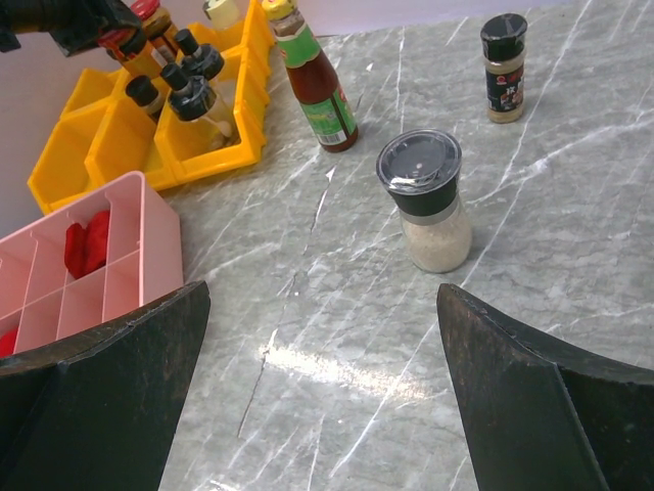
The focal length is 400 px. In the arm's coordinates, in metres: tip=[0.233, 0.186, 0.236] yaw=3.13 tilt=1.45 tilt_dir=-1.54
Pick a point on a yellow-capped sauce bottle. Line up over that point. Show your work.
Yellow-capped sauce bottle: pixel (312, 74)
Where the gripper would land: (430, 406)
Error right in the picture ≈ -0.064 m
Error up in the picture ≈ 0.313 m
Picture right, in the arm's axes = (cos(yaw), sin(yaw)) = (cos(3.13), sin(3.13)) = (-1.000, 0.012)
Picture up, in the arm's axes = (-sin(yaw), cos(yaw)) = (-0.012, -1.000)
Move = error right × picture right + error up × picture up = -0.064 × (-1.000, 0.012) + 0.313 × (-0.012, -1.000) = (0.060, -0.314) m
New position = tip + move = (0.233, 0.186) + (0.060, -0.314) = (0.293, -0.128) m
Length of the move = √(0.060² + (-0.314)²) = 0.320 m
Lined up already (within 0.02 m)? 0.320 ≥ 0.02, so no
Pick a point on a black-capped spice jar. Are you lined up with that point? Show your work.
Black-capped spice jar: pixel (503, 33)
Where the gripper would land: (430, 406)
Error right in the picture ≈ 0.124 m
Error up in the picture ≈ 0.299 m
Picture right, in the arm's axes = (cos(yaw), sin(yaw)) = (cos(3.13), sin(3.13)) = (-1.000, 0.012)
Picture up, in the arm's axes = (-sin(yaw), cos(yaw)) = (-0.012, -1.000)
Move = error right × picture right + error up × picture up = 0.124 × (-1.000, 0.012) + 0.299 × (-0.012, -1.000) = (-0.128, -0.298) m
New position = tip + move = (0.233, 0.186) + (-0.128, -0.298) = (0.105, -0.112) m
Length of the move = √((-0.128)² + (-0.298)²) = 0.324 m
Lined up (within 0.02 m)? 0.324 ≥ 0.02, so no
